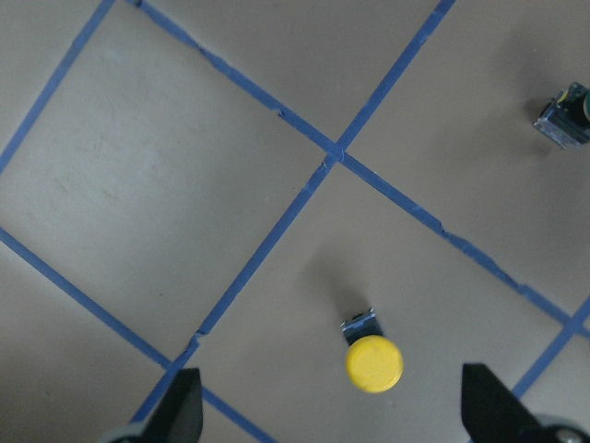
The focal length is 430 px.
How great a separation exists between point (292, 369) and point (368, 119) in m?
0.224

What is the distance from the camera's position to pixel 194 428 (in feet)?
0.442

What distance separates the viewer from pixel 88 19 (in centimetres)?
37.4

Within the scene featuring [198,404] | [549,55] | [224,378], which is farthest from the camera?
[224,378]

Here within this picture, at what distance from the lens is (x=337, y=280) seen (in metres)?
0.364

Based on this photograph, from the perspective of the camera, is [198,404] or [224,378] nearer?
[198,404]

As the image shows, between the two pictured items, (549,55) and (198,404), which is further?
(549,55)

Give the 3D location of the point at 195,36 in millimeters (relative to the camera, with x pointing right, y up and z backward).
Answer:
(-90, 156, -365)

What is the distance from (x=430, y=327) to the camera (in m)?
0.357

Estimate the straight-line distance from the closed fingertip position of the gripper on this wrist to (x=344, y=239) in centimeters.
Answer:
20.8

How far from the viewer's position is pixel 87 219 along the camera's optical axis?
384mm

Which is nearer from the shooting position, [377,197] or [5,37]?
[377,197]

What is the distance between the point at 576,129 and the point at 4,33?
48.8 centimetres

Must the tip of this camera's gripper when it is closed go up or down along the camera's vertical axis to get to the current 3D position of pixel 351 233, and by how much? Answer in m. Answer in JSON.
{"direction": "up", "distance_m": 0.047}

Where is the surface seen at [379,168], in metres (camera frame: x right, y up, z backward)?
(0.066, 0.042, -0.355)

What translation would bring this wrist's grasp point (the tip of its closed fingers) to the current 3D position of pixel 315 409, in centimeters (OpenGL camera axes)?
(0.3, -10.6, -21.2)

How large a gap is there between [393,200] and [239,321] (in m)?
0.169

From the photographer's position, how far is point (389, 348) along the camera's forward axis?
29.1 centimetres

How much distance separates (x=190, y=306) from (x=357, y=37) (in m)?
0.271

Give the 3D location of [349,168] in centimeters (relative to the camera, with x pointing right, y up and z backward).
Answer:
(4.2, 4.2, -35.8)

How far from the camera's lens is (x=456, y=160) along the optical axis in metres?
0.347

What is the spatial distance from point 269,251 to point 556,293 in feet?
0.778

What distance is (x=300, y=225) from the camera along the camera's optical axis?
36.4 cm

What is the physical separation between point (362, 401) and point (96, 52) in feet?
1.260

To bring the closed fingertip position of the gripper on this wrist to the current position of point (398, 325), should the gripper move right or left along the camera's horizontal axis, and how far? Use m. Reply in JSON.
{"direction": "right", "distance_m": 0.072}

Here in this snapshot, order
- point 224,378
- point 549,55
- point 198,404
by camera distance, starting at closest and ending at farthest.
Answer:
1. point 198,404
2. point 549,55
3. point 224,378

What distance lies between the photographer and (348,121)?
0.355m
